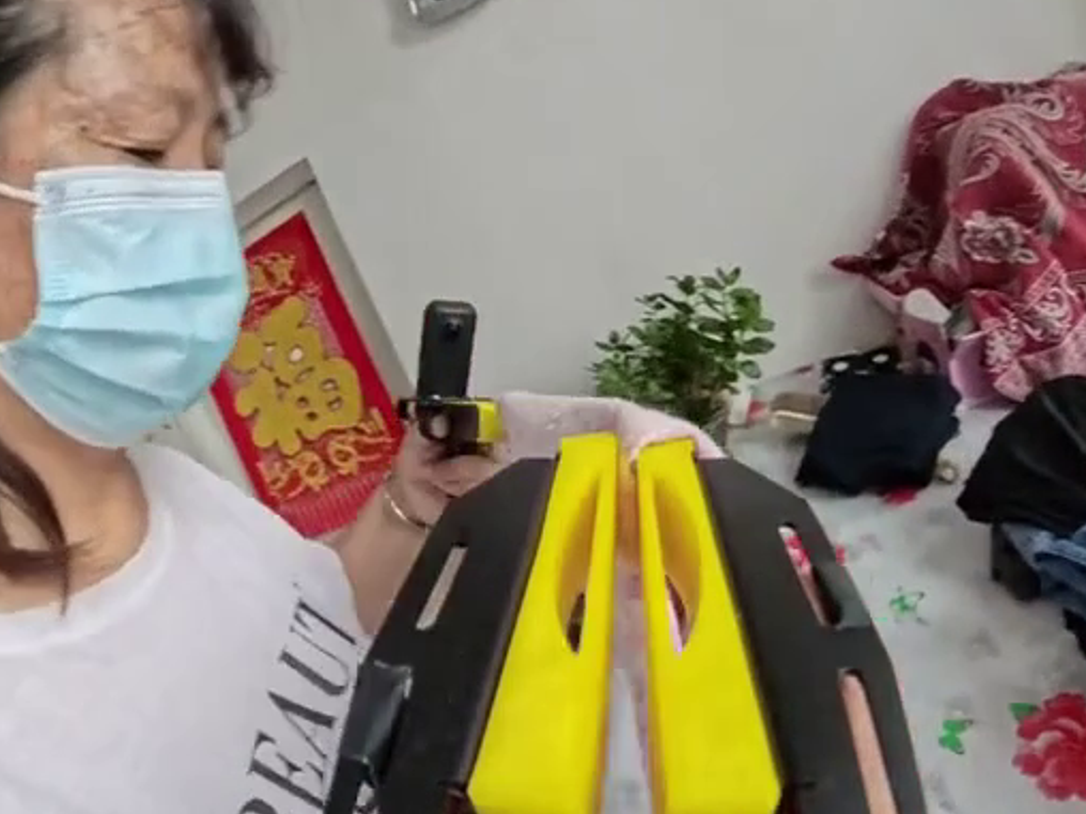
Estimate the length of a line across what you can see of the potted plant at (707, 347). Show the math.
True span ≈ 28.1 cm
Edges: (636, 319), (760, 368)
Span in the image = √((760 − 636)² + (368 − 319)²) = 133 px
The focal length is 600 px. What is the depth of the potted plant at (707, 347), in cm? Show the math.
Depth = focal length × true span / span in the image = 600 × 28.1 / 133 = 126.8 cm
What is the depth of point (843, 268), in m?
1.49
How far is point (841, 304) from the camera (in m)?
1.54
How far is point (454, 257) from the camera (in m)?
1.55
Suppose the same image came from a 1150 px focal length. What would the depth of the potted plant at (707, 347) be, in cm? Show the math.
Depth = focal length × true span / span in the image = 1150 × 28.1 / 133 = 243.0 cm
